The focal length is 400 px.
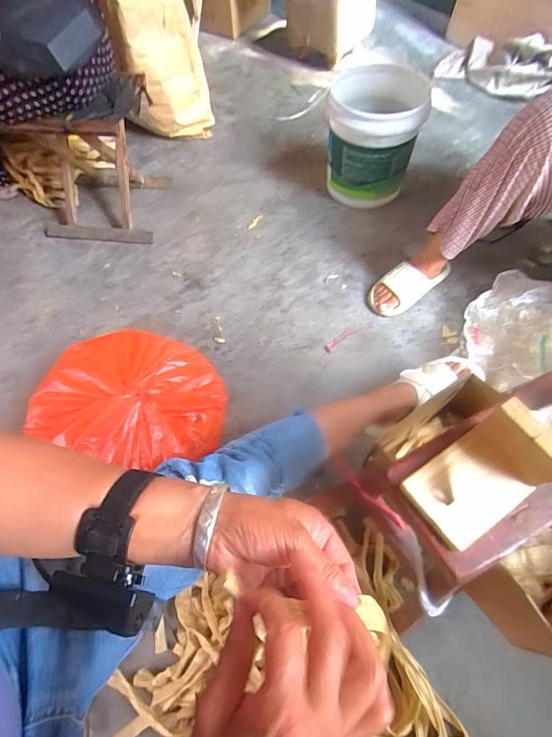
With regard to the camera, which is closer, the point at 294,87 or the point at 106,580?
the point at 106,580

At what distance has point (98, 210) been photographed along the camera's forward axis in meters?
1.304

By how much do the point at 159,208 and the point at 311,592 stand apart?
1.320 m

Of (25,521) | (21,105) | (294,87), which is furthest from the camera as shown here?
(294,87)

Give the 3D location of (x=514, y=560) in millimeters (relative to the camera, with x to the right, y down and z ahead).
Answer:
(350, 283, 567)

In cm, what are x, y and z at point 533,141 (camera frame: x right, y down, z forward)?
(46.1, -40.3, 75.7)

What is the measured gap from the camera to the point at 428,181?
1351mm

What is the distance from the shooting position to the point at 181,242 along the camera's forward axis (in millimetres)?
1228

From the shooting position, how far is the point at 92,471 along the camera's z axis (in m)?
0.284

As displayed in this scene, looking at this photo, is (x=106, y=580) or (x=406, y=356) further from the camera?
(x=406, y=356)

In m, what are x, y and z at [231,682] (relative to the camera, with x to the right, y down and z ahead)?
(-0.024, 0.169, 0.201)

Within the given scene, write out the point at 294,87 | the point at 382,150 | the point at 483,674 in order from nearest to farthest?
the point at 483,674 < the point at 382,150 < the point at 294,87

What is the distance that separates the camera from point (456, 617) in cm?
67.4

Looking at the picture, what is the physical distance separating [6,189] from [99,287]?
542 millimetres

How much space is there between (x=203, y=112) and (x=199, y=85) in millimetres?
98

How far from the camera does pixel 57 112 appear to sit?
993mm

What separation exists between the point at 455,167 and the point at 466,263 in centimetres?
45.5

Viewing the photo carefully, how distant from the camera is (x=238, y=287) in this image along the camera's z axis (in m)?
1.125

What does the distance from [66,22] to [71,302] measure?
0.591 metres

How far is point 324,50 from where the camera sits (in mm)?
1818

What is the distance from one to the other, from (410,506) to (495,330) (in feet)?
2.405

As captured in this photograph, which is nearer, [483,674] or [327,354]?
[483,674]

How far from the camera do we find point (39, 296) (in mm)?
1140
